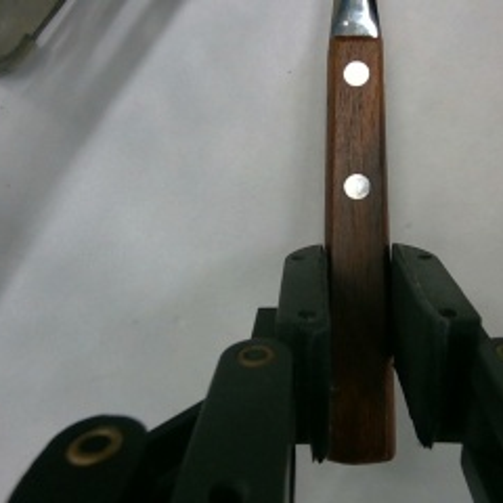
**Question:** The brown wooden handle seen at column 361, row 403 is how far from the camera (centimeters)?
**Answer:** 8.6 cm.

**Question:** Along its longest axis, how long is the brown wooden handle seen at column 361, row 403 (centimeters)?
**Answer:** 8.5 cm.

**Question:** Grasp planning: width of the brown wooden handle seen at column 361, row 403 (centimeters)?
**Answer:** 1.2 cm.

